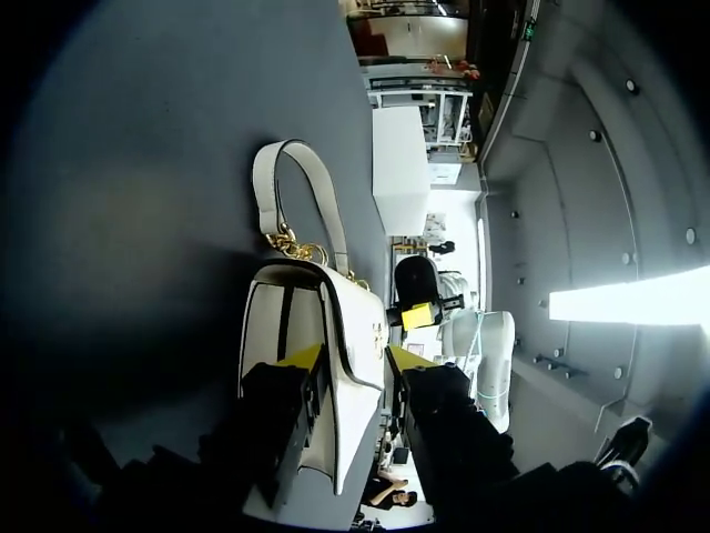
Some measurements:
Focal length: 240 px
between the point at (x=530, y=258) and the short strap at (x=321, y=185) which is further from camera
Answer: The point at (x=530, y=258).
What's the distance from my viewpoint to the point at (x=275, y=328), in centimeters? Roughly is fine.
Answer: Roughly 13 centimeters.
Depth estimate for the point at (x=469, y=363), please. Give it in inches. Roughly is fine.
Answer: Roughly 17 inches.
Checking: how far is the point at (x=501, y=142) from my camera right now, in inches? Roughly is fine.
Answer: Roughly 138 inches.
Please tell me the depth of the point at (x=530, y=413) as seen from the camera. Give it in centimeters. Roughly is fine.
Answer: Roughly 255 centimeters.
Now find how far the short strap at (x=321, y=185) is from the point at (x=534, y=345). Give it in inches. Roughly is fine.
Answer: Roughly 178 inches.
